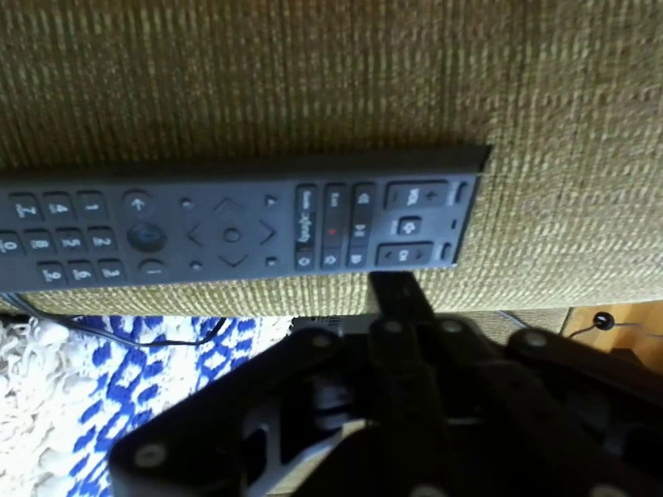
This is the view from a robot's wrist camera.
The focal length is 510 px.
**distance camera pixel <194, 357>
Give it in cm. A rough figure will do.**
41 centimeters

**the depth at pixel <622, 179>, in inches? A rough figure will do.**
7 inches

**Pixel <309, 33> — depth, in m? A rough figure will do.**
0.15 meters

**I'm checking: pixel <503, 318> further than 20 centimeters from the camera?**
Yes

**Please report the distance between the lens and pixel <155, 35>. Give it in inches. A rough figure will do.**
6 inches

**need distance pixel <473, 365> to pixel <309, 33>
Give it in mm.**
108 millimeters

